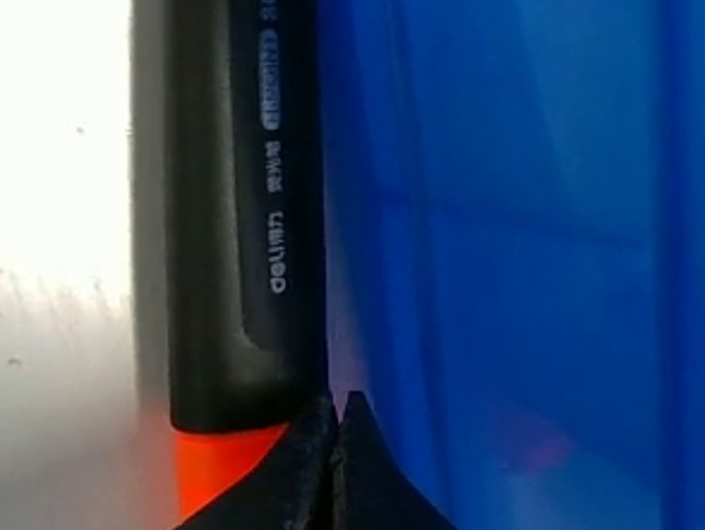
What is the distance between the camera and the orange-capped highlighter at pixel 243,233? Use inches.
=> Close to 5.5 inches.
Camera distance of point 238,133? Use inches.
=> I'd say 5.4 inches.
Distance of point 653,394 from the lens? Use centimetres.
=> Maybe 10.5 centimetres.
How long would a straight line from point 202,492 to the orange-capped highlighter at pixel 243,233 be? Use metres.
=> Just about 0.043 metres.
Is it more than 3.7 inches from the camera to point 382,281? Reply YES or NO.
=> YES
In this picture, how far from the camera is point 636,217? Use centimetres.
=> 10.2 centimetres.
